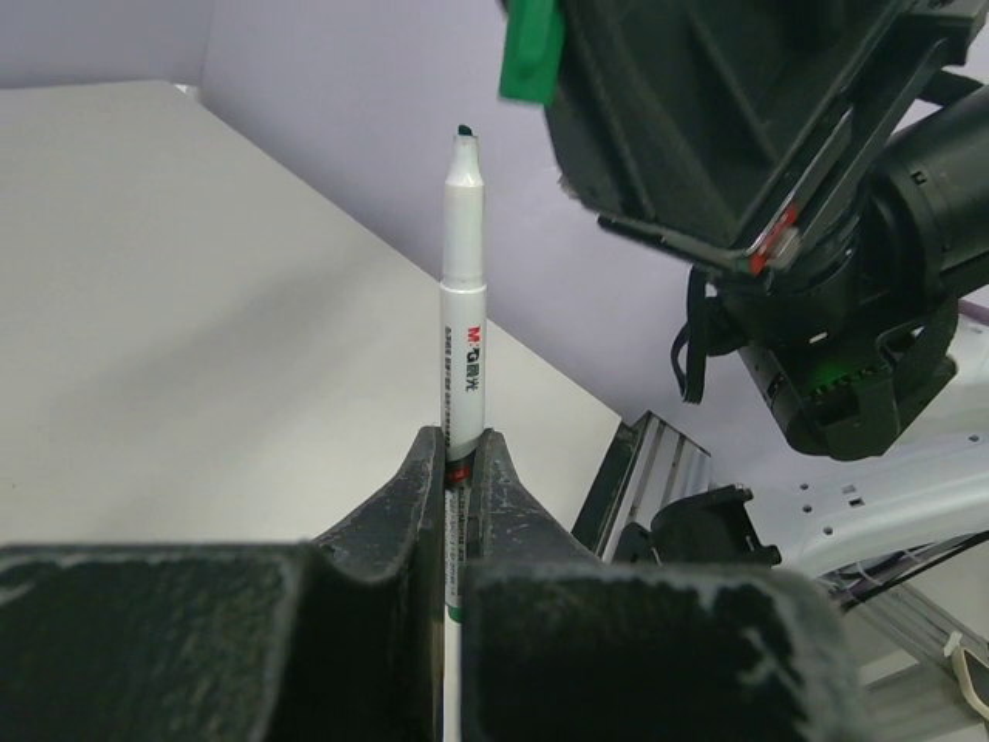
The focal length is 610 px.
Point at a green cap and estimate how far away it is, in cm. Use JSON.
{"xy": [533, 37], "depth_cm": 11.4}
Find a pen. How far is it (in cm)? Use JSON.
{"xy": [461, 286], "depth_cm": 12.4}
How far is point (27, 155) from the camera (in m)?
0.543
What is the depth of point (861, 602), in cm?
67.4
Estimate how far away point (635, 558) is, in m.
0.540
